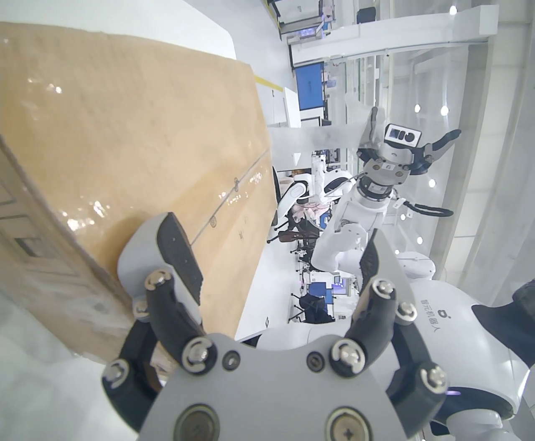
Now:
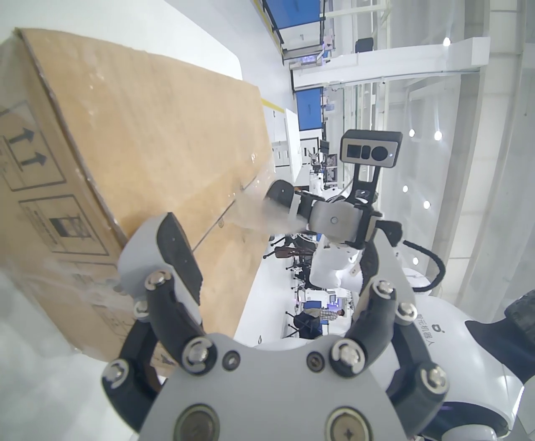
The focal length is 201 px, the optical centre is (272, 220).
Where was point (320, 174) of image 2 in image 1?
[322, 156]
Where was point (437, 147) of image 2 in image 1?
[444, 123]
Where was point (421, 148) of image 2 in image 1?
[427, 124]
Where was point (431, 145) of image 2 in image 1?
[438, 121]
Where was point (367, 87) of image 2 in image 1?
[370, 60]
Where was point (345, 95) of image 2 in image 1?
[347, 70]
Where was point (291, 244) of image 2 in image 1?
[295, 228]
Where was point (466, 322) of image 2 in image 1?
[473, 307]
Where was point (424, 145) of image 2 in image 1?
[430, 121]
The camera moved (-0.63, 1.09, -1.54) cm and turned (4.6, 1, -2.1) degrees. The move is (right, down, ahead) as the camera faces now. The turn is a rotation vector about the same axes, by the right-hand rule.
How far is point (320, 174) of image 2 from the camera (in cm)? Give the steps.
In image 1: (322, 156)
Lens distortion: small
Corrected for the turn = (322, 156) rotated by (-4.6, -1, 2.1) degrees = (319, 175)
Shift in x = 319 - 320 = -1 px, too small to triangulate
Depth by eye ≈ 178.1 cm
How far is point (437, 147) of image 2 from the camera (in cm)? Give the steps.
In image 1: (444, 123)
Lens distortion: too large to triangulate
Depth by eye ≈ 470.2 cm
